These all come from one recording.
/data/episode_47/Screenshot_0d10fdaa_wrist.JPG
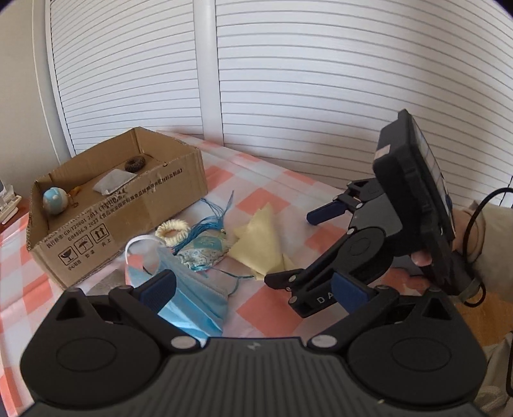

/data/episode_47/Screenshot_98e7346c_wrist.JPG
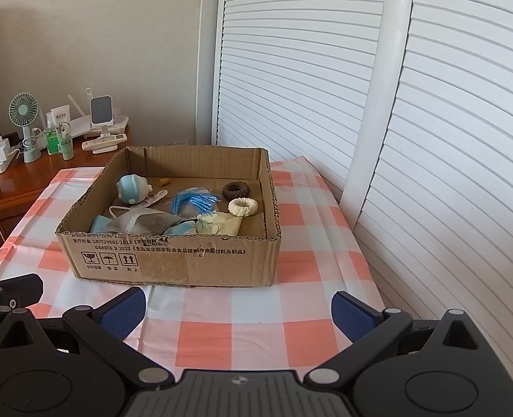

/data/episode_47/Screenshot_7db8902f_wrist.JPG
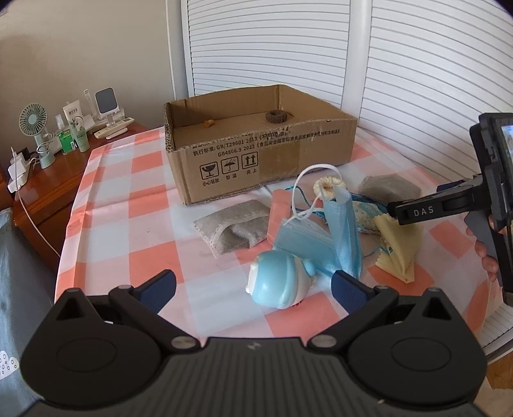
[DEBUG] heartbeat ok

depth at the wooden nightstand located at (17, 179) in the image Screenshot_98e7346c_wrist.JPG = 594 mm
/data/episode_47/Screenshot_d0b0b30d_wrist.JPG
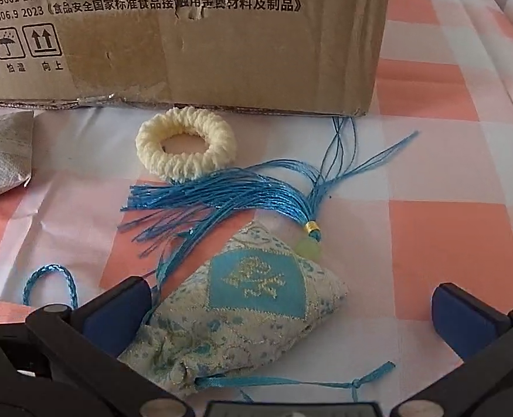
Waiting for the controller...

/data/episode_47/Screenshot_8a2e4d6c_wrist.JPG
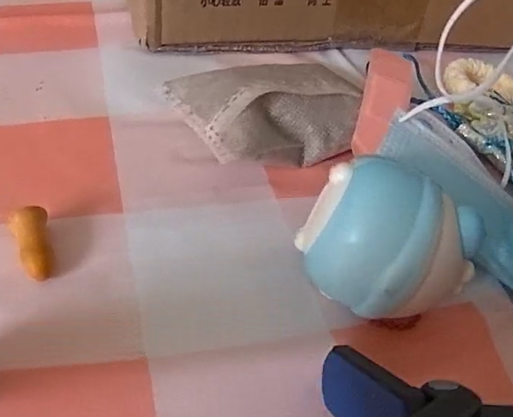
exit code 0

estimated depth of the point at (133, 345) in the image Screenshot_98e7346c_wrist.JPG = 254 mm
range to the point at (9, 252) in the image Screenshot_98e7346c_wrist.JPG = 317 mm
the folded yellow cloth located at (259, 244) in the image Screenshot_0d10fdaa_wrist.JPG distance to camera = 253 mm
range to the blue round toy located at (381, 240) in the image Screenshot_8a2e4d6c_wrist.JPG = 146 mm
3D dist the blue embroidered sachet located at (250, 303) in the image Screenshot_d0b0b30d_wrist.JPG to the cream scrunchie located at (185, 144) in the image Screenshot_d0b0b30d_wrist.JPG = 96 mm
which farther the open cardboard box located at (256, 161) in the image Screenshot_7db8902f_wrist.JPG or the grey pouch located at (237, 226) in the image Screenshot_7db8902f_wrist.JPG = The open cardboard box
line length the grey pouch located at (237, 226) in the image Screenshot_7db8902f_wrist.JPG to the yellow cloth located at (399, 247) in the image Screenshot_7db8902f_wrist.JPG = 161 mm
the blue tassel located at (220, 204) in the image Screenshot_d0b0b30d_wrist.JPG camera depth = 184 mm
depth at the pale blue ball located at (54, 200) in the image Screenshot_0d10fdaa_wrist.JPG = 288 mm
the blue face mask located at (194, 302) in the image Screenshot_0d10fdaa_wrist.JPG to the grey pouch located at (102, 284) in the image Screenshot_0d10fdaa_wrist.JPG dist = 128 mm
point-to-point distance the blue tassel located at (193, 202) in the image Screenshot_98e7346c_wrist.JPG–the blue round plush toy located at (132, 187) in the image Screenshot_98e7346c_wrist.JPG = 98 mm
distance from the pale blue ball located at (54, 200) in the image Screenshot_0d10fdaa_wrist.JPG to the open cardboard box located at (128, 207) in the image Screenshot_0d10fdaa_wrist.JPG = 181 mm
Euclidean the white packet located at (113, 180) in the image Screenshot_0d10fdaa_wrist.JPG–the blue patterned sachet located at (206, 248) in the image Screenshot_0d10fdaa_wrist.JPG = 217 mm
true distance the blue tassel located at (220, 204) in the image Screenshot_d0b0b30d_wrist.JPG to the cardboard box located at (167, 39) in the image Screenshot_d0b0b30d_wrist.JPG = 78 mm
